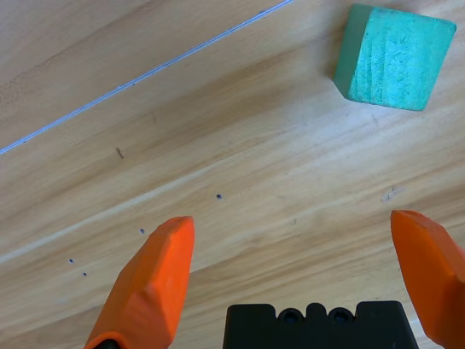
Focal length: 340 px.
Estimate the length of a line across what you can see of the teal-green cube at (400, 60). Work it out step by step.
Real size: about 5.0 cm
Edge pixels: (341, 49), (440, 68)
Apparent size = sqrt((440 - 341)^2 + (68 - 49)^2) = 101 px
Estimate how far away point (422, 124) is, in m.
0.21
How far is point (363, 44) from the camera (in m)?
0.15
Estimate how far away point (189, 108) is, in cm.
20.4
